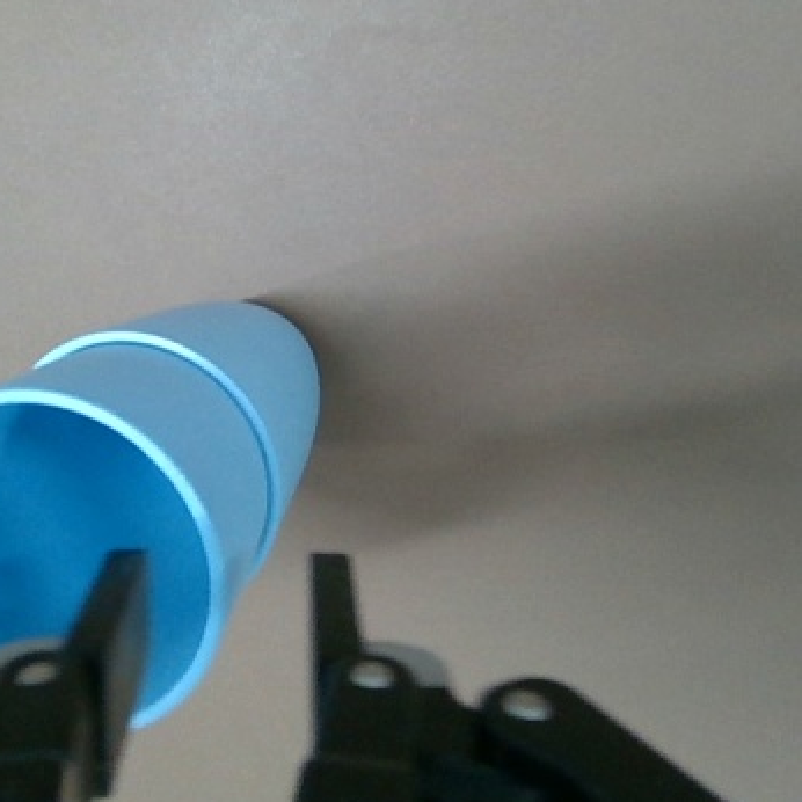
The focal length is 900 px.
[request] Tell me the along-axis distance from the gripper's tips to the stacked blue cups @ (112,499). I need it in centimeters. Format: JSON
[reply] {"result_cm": 7.5}
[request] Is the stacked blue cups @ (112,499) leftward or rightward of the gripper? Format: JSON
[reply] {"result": "left"}
